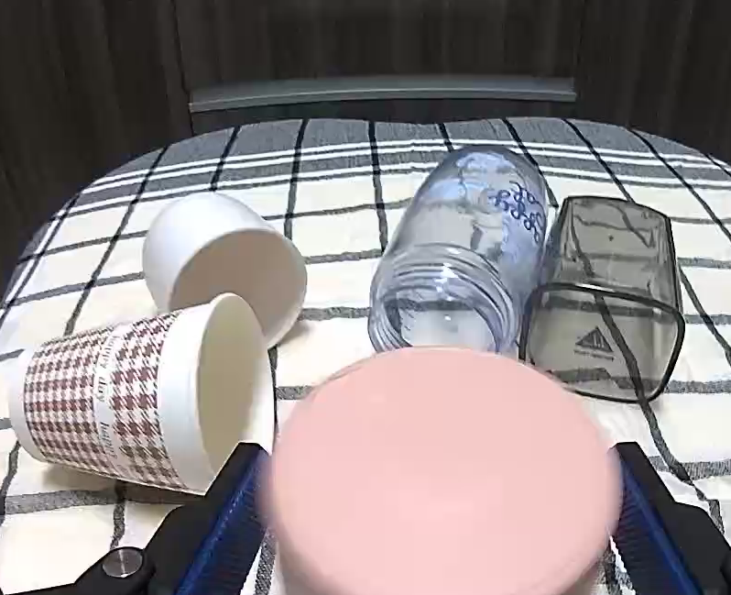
the smoky grey tumbler at (607, 299) camera range	203mm
direct distance the white cup at (223, 261)–the houndstooth paper cup at (141, 399)	80mm
depth diff the houndstooth paper cup at (141, 399) - the pink cup at (443, 545)	94mm
